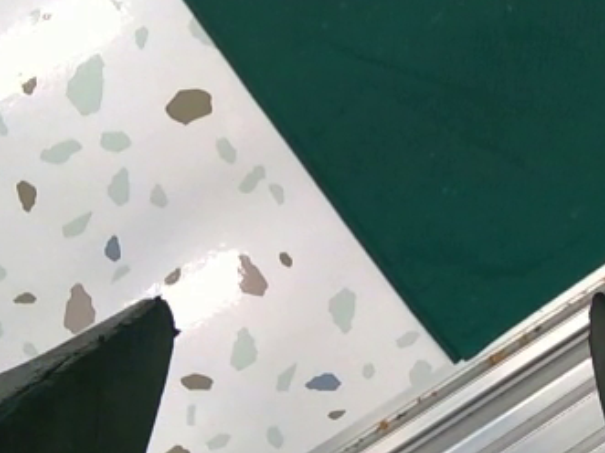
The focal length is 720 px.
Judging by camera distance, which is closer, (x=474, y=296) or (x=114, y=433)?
(x=114, y=433)

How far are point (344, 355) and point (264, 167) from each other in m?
0.097

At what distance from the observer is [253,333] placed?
337 millimetres

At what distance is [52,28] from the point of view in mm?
300

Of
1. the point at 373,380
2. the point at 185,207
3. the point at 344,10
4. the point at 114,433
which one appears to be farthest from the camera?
the point at 373,380

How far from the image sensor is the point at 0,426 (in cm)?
9.3

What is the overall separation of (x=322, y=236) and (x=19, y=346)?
13.9cm

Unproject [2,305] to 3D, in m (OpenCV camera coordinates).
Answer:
(-0.126, 0.033, 0.330)

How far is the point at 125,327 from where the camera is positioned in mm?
131

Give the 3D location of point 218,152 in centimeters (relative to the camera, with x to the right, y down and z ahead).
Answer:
(-3.5, -3.2, 31.4)

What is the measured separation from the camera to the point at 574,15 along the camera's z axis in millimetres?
300

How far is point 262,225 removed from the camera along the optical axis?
1.060 feet

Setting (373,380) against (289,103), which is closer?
(289,103)

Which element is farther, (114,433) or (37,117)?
(37,117)

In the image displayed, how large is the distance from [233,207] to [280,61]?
0.219 ft

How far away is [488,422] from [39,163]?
0.786ft

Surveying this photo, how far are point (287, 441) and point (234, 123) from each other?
0.504ft

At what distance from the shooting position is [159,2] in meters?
0.298

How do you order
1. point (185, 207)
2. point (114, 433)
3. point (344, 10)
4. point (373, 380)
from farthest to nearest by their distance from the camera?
1. point (373, 380)
2. point (185, 207)
3. point (344, 10)
4. point (114, 433)

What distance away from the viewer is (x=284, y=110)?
1.016 feet

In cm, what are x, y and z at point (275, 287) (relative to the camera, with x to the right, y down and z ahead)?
(-1.1, 2.7, 33.1)

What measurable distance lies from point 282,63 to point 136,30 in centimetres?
6.0

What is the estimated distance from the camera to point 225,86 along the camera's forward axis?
30.7cm
